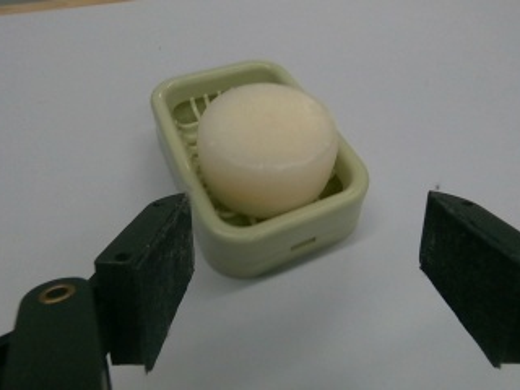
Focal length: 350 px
Operator: Say the depth of the pale green soap dish near (249, 246). (Unit: cm) No need to be exact.
Robot: 15
Operator: how wide the cream-white round soap ball near (267, 135) is (cm)? No need to be exact.
Robot: 6
Operator: At what distance from the camera does the cream-white round soap ball near (267, 135) appear (cm)? No need to be exact.
Robot: 16
